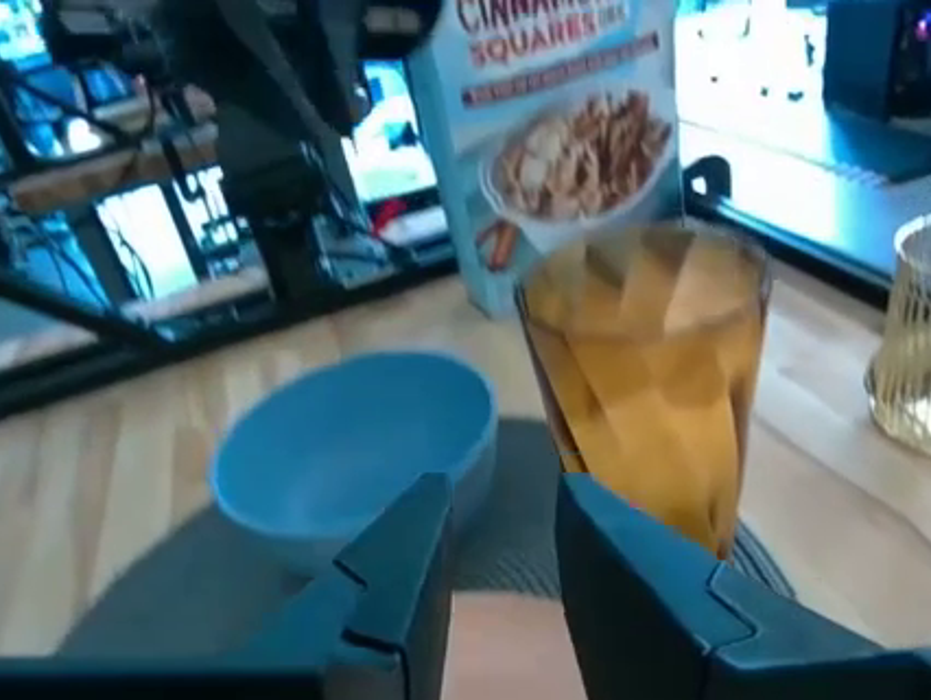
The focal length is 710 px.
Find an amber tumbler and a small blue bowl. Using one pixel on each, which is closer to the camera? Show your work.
Amber tumbler: pixel (645, 298), depth ≈ 28.5 cm
Small blue bowl: pixel (383, 418), depth ≈ 43.0 cm
Depths: 28.5 < 43.0
Closer to the camera: amber tumbler
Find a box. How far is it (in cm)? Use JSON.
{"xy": [538, 73], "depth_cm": 51.5}
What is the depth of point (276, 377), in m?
0.586
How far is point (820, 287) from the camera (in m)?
0.532
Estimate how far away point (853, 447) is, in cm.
38.7
